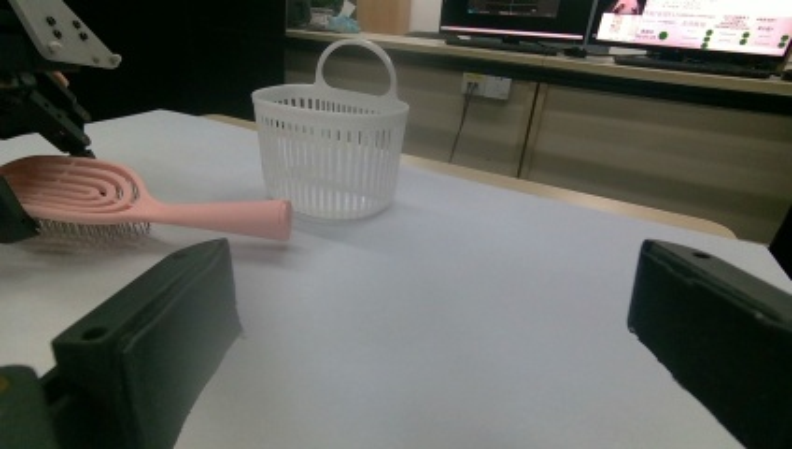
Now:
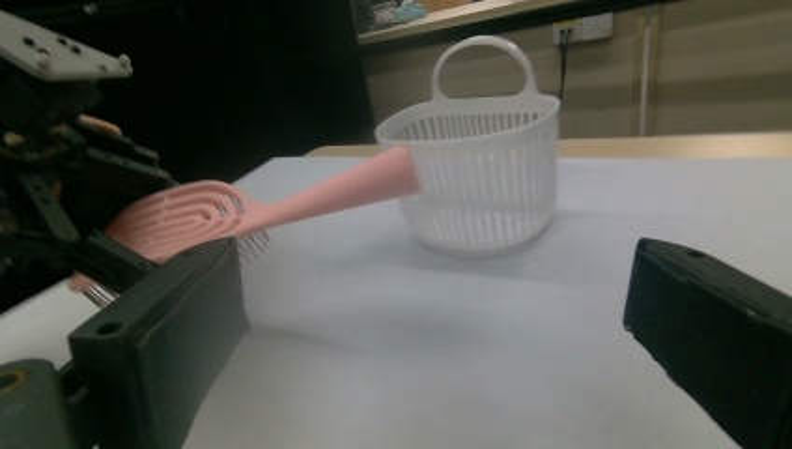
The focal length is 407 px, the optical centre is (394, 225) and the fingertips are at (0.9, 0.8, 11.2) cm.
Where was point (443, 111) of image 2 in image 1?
[321, 95]
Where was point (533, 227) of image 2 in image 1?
[367, 207]
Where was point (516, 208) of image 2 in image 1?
[356, 187]
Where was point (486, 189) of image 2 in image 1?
[333, 163]
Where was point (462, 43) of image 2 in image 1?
[347, 41]
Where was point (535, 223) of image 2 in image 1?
[370, 204]
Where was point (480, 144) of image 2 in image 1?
[332, 119]
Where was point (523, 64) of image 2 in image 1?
[391, 72]
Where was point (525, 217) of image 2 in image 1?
[362, 197]
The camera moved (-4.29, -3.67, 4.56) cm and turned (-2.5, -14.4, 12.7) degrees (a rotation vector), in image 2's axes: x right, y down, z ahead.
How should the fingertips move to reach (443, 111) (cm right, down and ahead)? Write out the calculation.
Match in image 1: (321, 95)
Lens distortion: small
With the camera's turn undone = (321, 95) rotated by (2.5, 14.4, -12.7) degrees = (394, 86)
Disparity in x = 394 − 443 = -49 px
Pixels from centre = 394 − 394 = 0 px
Depth = (focal length × move right − pixels from centre × move ahead) / disparity = (407 × (-4.29) − 0 × 4.56) / (-49) = (-1746.03 − 0) / (-49) = -1746.03 / (-49) = 35.6 cm
Right of the camera = (x − centre x) × depth / focal length = (443 − 394) × 35.6 / 407 = 4.3 cm
Down from the camera = (y − centre y) × depth / focal length = (111 − 225) × 35.6 / 407 = -10.0 cm
Offset = (right, down, depth) − fingertips = (4.3, -10.0, 35.6) − (0.9, 0.8, 11.2) = (3.4, -10.8, 24.4) cm
Between the fingers? no
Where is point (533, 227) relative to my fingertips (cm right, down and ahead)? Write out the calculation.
Match in image 1: (367, 207)
Lens distortion: small
With the camera's turn undone = (367, 207) rotated by (2.5, 14.4, -12.7) degrees = (464, 184)
Disparity in x = 464 − 533 = -69 px
Pixels from centre = 464 − 394 = 70 px
Depth = (focal length × move right − pixels from centre × move ahead) / disparity = (407 × (-4.29) − 70 × 4.56) / (-69) = (-1746.03 − 319.2) / (-69) = -2065.23 / (-69) = 29.9 cm
Right of the camera = (x − centre x) × depth / focal length = (533 − 394) × 29.9 / 407 = 10.2 cm
Down from the camera = (y − centre y) × depth / focal length = (227 − 225) × 29.9 / 407 = 0.1 cm
Offset = (right, down, depth) − fingertips = (10.2, 0.1, 29.9) − (0.9, 0.8, 11.2) = (9.3, -0.7, 18.7) cm
Between the fingers? no
